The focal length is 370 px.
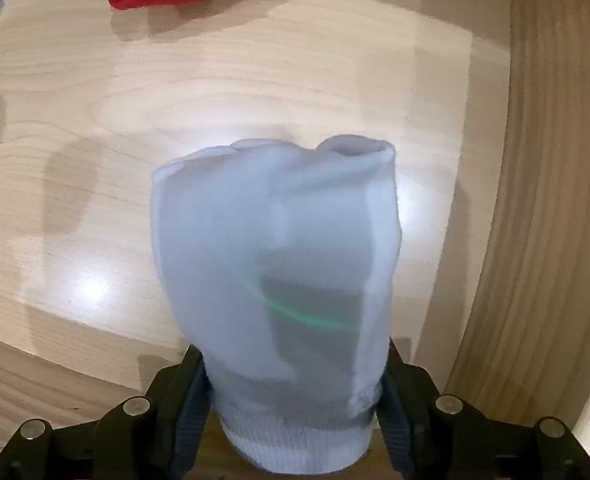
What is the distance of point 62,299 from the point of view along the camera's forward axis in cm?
14.0

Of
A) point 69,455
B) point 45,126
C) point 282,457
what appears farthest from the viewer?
point 45,126

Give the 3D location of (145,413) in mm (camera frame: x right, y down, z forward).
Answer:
(-34, 40, 72)

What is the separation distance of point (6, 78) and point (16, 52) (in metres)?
0.01

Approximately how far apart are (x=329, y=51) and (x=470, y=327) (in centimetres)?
13.3

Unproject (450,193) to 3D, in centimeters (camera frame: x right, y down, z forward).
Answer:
(6.5, -2.0, 14.3)

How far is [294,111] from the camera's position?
136 mm

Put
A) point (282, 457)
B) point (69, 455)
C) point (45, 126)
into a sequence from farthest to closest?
point (45, 126)
point (282, 457)
point (69, 455)

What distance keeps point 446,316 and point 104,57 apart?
18.8 centimetres

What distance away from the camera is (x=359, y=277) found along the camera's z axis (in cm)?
8.0

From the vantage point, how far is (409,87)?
0.14 m

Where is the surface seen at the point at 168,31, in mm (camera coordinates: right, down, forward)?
(-53, -87, 128)

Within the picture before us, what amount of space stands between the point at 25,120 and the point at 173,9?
0.08 metres

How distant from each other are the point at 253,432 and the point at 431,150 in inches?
4.85

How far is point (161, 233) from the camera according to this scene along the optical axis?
8.5cm

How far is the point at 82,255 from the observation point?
139mm

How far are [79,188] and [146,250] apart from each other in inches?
1.64

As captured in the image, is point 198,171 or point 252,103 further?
point 252,103

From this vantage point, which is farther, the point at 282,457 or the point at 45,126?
the point at 45,126

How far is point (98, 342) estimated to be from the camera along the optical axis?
0.14 metres

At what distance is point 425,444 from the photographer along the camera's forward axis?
0.223ft

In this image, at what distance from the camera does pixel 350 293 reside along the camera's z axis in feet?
0.27
